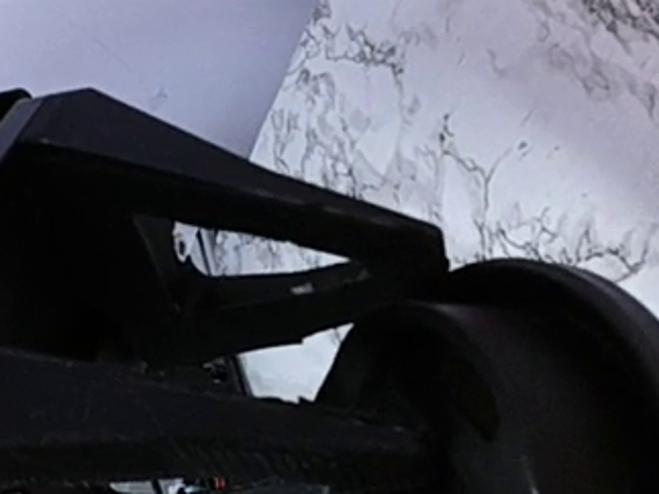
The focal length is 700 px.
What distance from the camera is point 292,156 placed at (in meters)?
0.502

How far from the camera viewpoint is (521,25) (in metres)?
0.294

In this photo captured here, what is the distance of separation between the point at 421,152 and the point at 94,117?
0.240 m

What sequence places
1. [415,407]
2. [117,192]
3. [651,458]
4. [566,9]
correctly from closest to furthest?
[651,458], [415,407], [117,192], [566,9]

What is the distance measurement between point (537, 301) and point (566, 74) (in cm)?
18.8

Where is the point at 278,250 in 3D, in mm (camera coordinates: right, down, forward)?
(-35, 2, 482)

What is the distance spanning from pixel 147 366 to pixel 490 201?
176mm

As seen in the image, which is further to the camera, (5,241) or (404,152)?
(404,152)

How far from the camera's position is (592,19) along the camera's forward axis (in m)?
0.253

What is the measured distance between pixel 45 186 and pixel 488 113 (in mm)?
221

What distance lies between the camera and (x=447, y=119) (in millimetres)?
331

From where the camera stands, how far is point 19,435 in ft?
0.266

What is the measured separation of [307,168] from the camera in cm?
47.2

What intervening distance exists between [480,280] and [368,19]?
1.183ft

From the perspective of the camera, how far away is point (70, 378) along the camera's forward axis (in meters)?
0.088

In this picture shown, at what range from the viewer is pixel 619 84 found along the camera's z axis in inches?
9.27

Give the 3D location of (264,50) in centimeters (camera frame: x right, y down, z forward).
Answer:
(-5.6, -16.9, 58.8)

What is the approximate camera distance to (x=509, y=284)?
10.7 cm

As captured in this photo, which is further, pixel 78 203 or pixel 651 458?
pixel 78 203

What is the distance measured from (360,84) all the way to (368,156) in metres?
0.059

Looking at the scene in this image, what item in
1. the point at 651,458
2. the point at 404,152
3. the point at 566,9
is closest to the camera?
the point at 651,458

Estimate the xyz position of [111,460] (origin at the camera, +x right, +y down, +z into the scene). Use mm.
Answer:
(-28, 28, 85)

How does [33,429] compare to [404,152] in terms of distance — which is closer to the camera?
[33,429]
